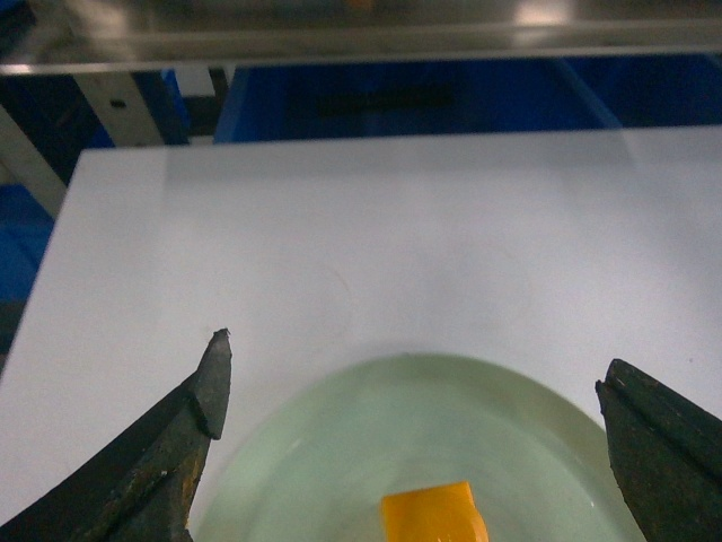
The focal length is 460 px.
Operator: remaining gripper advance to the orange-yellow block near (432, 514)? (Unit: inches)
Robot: Something like 0.2 in.
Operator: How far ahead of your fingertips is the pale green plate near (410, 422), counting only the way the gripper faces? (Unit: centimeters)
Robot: Close to 6.4 cm.
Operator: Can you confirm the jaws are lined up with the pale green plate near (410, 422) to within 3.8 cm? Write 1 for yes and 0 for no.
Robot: 0
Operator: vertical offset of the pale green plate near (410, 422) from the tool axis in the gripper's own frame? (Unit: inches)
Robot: Move the gripper 3.3 in down.
